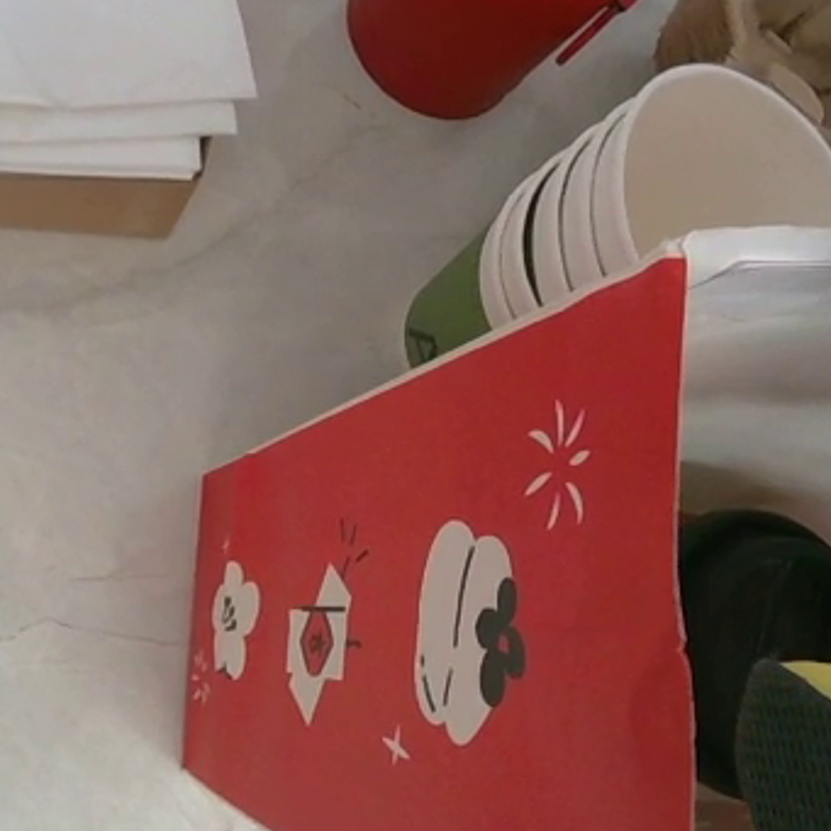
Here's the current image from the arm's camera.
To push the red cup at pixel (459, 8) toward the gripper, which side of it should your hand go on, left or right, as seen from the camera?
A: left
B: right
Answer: B
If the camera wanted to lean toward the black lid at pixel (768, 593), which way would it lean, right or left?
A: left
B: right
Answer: B
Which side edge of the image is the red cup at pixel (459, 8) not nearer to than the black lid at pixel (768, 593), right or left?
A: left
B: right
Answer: B
